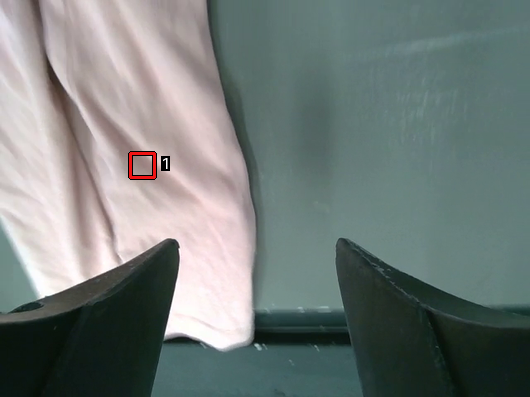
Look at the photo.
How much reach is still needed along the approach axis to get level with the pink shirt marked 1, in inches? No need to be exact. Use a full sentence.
Measured along the approach axis, the fingertips are short of the pink shirt marked 1 by 3 inches.
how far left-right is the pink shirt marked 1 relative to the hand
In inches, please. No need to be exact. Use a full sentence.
Lining my fingers up with the pink shirt marked 1 takes a sideways move of 3 inches to the left.
